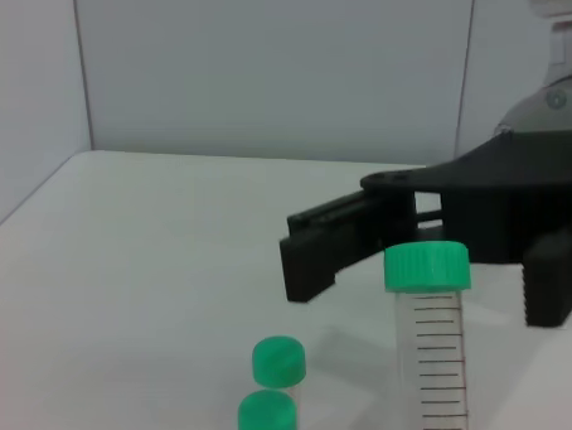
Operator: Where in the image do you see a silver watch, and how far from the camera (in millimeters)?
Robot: I don't see a silver watch.
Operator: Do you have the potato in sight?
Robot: nope
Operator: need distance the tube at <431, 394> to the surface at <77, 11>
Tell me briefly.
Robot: Best guess: 650 mm.
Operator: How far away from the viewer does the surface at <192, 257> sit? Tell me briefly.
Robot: It's 590 mm away.
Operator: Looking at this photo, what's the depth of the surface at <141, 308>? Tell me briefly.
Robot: Maybe 524 mm.
